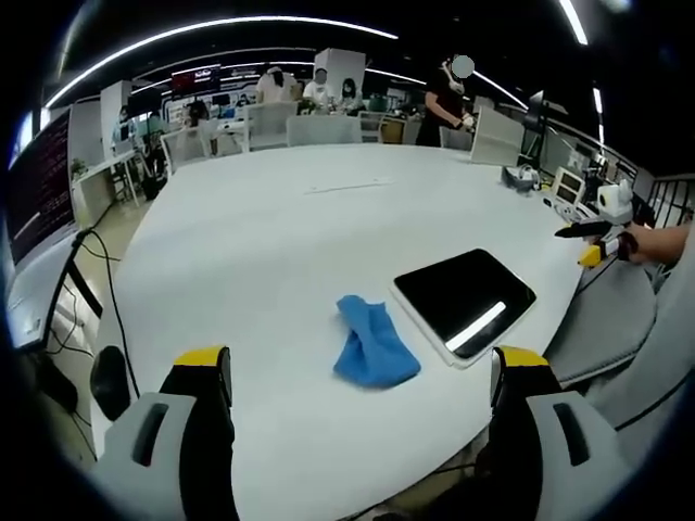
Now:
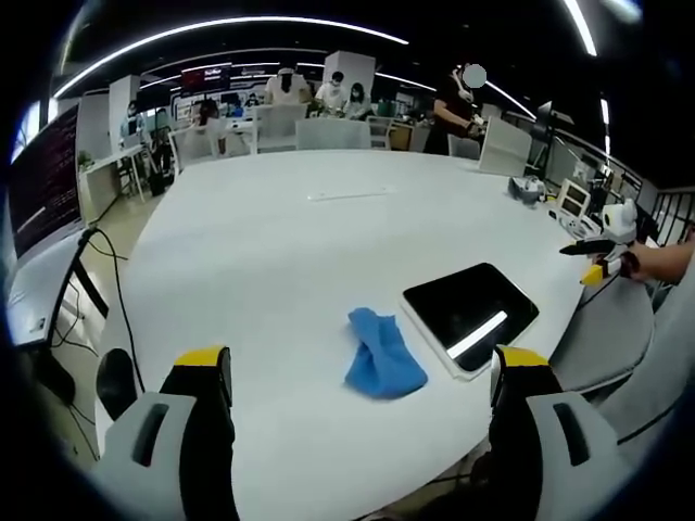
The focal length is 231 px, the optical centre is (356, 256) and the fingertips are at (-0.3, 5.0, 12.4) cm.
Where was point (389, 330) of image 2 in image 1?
[379, 317]
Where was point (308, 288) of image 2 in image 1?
[298, 279]
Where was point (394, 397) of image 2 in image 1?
[387, 387]
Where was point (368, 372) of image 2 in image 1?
[358, 360]
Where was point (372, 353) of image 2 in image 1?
[361, 340]
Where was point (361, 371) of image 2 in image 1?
[350, 359]
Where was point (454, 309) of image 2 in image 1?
[447, 296]
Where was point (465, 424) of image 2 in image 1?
[463, 416]
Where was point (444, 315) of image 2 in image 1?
[437, 302]
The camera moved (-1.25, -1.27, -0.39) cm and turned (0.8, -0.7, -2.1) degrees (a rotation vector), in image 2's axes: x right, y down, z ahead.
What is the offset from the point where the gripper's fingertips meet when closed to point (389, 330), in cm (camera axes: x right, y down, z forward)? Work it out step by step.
Match in image 1: (379, 317)
Lens distortion: small
With the camera's turn undone = (379, 317) rotated by (-0.8, 0.7, 2.1) degrees = (380, 321)
Shift in x = 380 - 389 = -9 px, too small to triangulate
Depth by eye: about 27.5 cm
Right of the camera: about 4.1 cm
Down from the camera: about 9.2 cm
Offset = (right, down, depth) - fingertips = (4.1, 9.2, 27.5) - (-0.3, 5.0, 12.4) = (4.4, 4.2, 15.1) cm
Between the fingers? no
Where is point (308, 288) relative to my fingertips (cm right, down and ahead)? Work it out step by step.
Match in image 1: (298, 279)
Lens distortion: small
With the camera's turn undone = (298, 279) rotated by (-0.8, 0.7, 2.1) degrees = (300, 280)
Shift in x = 300 - 308 = -8 px, too small to triangulate
Depth by eye: about 35.5 cm
Right of the camera = (x - centre x) * depth / focal length = (308 - 356) * 35.5 / 231 = -7.4 cm
Down from the camera = (y - centre y) * depth / focal length = (288 - 256) * 35.5 / 231 = 4.9 cm
Offset = (right, down, depth) - fingertips = (-7.4, 4.9, 35.5) - (-0.3, 5.0, 12.4) = (-7.1, -0.1, 23.1) cm
Between the fingers? no
